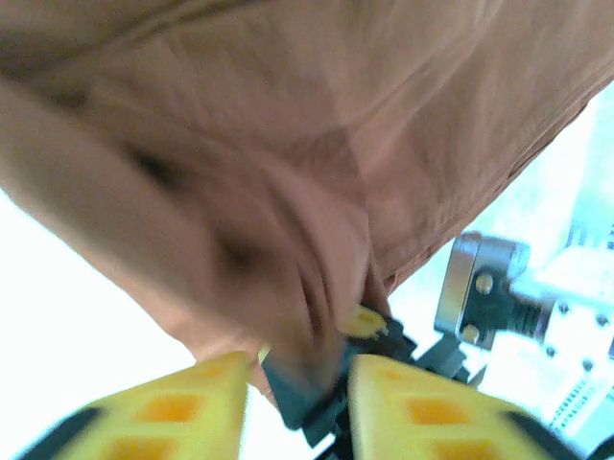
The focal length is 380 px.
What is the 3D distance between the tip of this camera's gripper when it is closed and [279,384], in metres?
0.060

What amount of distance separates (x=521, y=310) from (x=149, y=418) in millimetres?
118

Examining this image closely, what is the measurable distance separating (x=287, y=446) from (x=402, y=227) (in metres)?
0.212

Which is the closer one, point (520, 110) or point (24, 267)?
point (24, 267)

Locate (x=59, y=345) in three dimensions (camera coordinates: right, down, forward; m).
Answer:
(-0.107, 0.050, 0.165)

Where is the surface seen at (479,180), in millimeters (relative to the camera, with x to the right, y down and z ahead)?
(128, -38, 269)

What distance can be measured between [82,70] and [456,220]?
0.248 metres

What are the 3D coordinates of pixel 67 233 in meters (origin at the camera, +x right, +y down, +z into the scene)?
(-0.067, 0.000, 0.108)

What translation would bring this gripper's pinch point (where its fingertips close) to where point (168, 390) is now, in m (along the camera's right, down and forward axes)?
(-0.026, -0.004, -0.022)

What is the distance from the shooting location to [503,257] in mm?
134

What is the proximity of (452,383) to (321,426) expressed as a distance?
0.089 meters

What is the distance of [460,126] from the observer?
9.01 inches

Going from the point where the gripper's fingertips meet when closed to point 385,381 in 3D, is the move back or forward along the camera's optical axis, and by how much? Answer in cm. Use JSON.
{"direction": "back", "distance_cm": 1.9}

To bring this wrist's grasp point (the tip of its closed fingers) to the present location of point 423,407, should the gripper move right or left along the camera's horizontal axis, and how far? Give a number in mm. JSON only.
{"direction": "right", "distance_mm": 23}

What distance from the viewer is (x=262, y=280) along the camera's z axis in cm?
14.0

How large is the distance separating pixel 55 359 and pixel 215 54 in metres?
0.148

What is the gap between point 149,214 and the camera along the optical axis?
4.54 inches

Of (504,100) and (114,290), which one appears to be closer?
(114,290)

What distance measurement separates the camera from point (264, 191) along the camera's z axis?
14.4 centimetres

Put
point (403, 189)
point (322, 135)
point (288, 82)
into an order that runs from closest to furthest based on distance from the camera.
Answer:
point (288, 82)
point (322, 135)
point (403, 189)

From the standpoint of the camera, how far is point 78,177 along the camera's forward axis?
10.5 centimetres

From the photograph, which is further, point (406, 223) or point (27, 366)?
point (406, 223)

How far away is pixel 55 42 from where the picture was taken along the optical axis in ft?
0.338

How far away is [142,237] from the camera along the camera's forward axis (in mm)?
114

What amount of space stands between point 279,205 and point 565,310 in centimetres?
10.2

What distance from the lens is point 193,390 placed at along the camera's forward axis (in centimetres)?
7.1

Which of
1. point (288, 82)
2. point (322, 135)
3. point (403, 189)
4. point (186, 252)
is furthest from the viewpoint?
point (403, 189)
